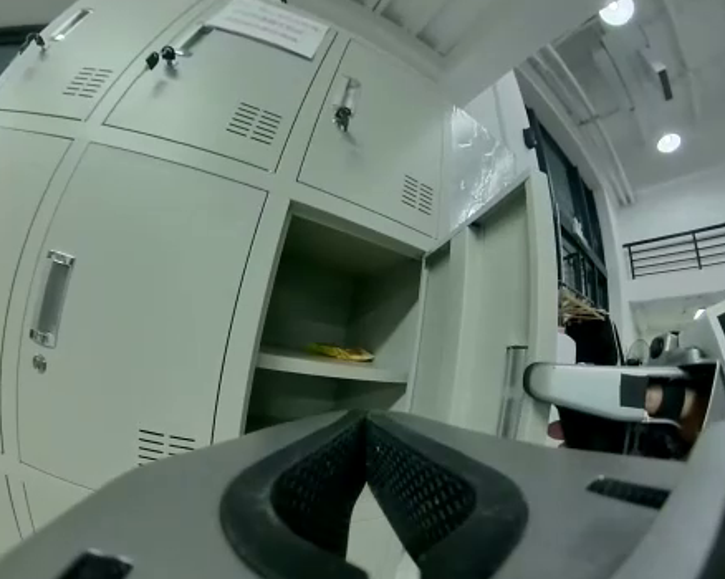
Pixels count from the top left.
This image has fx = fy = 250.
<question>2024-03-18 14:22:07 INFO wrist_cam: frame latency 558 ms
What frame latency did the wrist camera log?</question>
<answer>The wrist camera logged a frame latency of 558 ms.</answer>
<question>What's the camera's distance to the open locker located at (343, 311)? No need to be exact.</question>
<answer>76 centimetres or so.</answer>
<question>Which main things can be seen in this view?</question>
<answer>There are pale metal lockers, keys in locks, a yellow item on a shelf, ceiling lights, a railing and a black gripper.</answer>
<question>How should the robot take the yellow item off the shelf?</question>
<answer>It should reach in past the open door and pinch the item gently so it isn't crushed.</answer>
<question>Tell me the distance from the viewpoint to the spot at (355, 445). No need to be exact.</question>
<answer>That's 10 centimetres.</answer>
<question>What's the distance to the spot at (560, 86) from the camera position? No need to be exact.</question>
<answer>That's 248 centimetres.</answer>
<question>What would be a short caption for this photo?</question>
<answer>Robot gripper facing metal lockers</answer>
